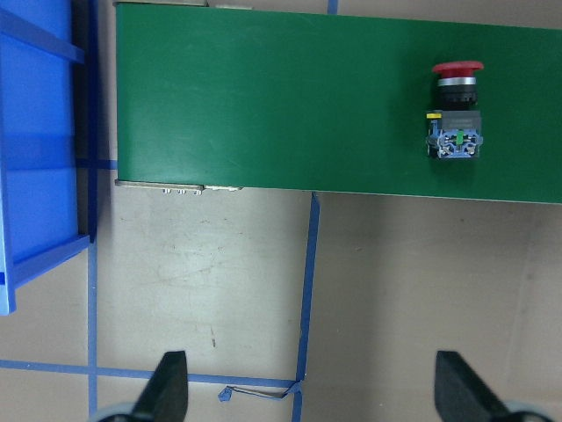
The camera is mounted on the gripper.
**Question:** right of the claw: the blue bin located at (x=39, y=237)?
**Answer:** Nope

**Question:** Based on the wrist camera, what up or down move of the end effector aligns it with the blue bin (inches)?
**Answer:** Up: 0.5 in

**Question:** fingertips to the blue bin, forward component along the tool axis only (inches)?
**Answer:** Roughly 8.1 in

